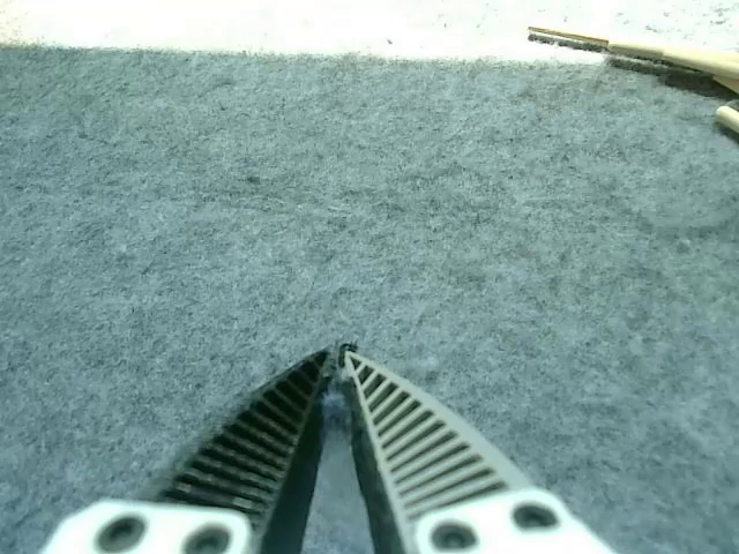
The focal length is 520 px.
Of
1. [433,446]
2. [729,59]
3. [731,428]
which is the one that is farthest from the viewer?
[729,59]

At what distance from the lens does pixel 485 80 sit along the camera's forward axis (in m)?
0.225

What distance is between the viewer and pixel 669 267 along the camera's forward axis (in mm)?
174

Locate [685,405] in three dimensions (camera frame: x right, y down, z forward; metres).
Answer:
(0.094, 0.038, 0.155)

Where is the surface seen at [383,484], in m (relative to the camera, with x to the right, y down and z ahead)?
(0.002, 0.035, 0.087)

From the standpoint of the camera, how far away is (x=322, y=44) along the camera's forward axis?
0.841 ft

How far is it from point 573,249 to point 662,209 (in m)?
0.034

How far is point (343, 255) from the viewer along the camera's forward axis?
0.200m

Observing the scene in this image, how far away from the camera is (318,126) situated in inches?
9.14

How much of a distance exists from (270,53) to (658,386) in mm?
224

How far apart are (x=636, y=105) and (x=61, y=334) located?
0.801ft

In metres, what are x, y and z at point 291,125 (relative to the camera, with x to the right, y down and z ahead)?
(-0.035, -0.069, 0.236)

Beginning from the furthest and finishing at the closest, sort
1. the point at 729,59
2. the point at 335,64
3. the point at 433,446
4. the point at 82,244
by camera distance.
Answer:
the point at 335,64, the point at 82,244, the point at 729,59, the point at 433,446

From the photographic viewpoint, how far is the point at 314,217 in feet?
0.690

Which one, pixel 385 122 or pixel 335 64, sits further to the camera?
pixel 335 64

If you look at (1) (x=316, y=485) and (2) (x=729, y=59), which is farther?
(2) (x=729, y=59)

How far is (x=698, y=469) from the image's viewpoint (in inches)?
5.80

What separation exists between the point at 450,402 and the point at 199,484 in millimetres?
99

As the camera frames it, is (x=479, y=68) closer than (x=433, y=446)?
No

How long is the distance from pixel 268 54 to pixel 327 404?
20.5 centimetres

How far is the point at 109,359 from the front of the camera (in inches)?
7.83

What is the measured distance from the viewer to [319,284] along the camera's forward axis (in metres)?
0.196

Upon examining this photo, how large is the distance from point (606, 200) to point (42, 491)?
8.83 inches
